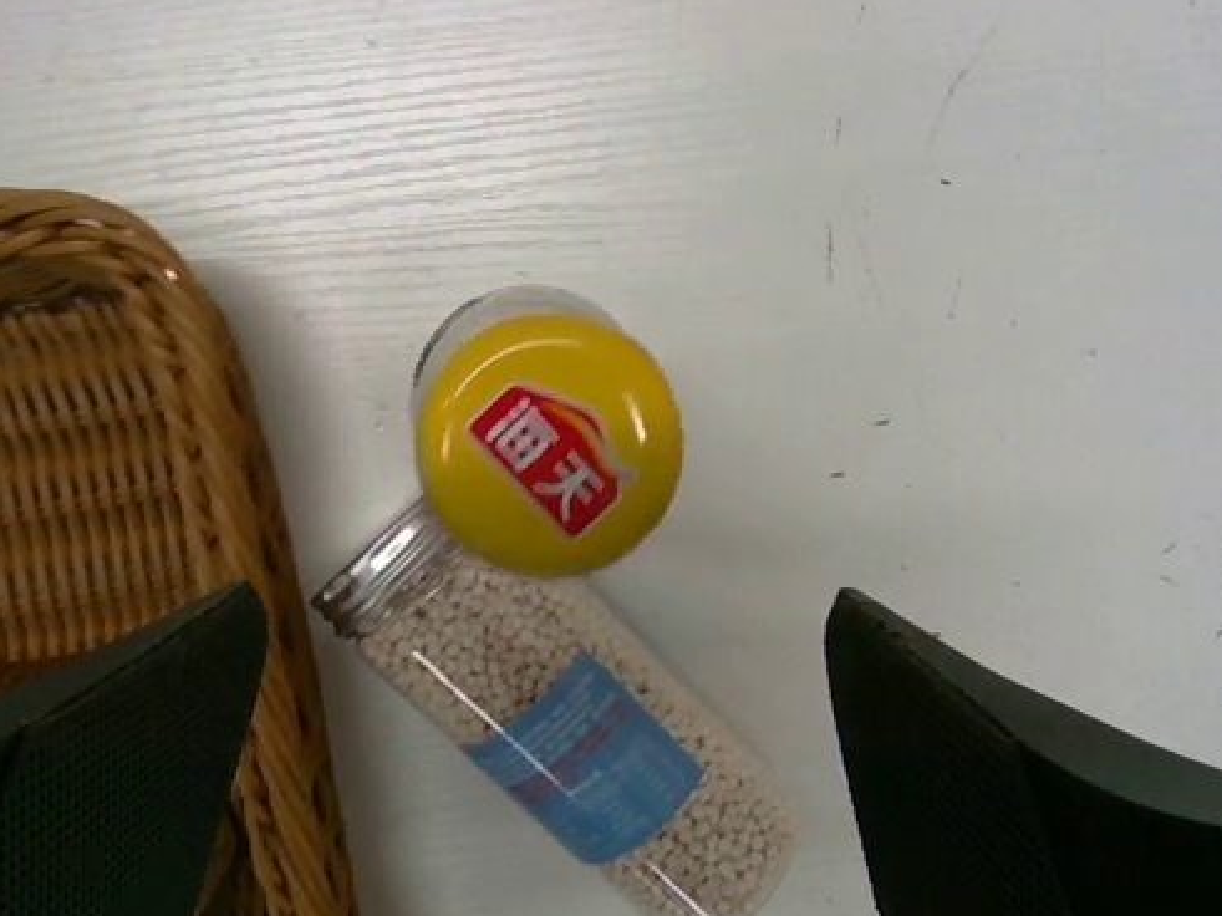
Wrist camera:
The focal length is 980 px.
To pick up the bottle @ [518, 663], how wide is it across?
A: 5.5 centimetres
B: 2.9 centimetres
A
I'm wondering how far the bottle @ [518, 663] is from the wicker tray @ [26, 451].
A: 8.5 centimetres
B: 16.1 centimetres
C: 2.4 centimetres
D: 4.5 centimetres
B
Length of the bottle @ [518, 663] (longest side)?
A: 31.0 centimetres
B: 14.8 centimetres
B
